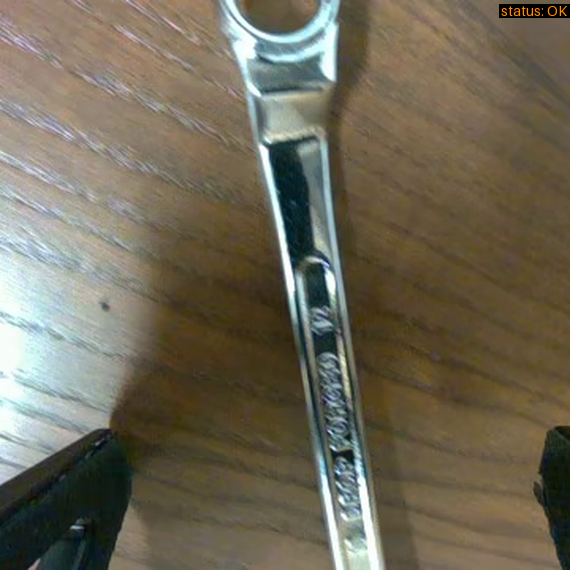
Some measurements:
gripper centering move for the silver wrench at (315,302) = 0 in to the left; 1 in up
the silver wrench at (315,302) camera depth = 4 in
